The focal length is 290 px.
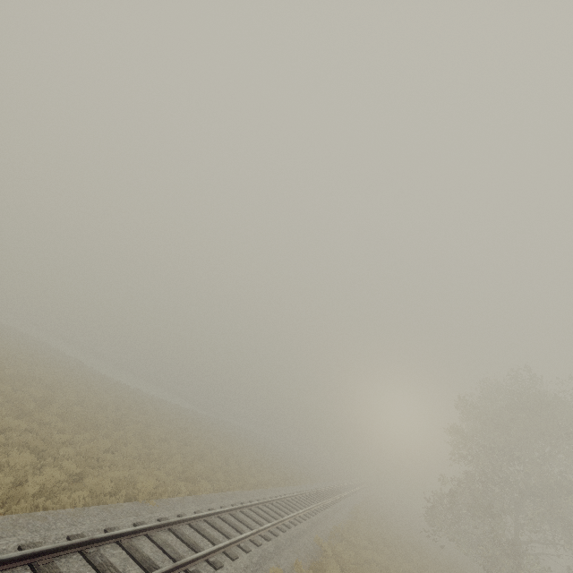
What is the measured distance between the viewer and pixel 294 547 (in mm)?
12688

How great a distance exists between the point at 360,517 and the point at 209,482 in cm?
1920

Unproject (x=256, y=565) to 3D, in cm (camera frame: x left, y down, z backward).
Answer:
(100, 933, -959)

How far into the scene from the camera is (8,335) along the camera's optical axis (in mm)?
33094

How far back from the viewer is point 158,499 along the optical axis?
449 inches

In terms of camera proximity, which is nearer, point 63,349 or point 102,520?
point 102,520

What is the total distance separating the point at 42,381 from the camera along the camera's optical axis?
68.0 feet

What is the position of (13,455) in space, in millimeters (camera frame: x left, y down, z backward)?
(8995, 5568, -9453)

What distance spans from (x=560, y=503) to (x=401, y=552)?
37.9 ft

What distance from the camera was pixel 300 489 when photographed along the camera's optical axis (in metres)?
25.9

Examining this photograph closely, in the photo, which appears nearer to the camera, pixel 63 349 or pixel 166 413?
pixel 166 413

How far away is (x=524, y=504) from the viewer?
2455cm

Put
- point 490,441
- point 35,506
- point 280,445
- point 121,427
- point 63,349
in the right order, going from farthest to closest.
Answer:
point 280,445
point 63,349
point 490,441
point 121,427
point 35,506

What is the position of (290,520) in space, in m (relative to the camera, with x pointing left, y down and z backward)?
(-0.21, 12.49, -15.28)

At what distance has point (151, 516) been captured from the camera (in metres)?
9.35

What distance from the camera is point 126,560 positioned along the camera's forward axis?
683 cm

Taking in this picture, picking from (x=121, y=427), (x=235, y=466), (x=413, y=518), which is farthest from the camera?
(x=413, y=518)

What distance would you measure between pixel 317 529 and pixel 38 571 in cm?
1591

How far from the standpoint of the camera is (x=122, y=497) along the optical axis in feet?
33.4

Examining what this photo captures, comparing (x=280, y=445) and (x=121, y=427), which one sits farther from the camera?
(x=280, y=445)

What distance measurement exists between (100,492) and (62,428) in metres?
5.73

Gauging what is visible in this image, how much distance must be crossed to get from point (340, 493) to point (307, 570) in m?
27.0
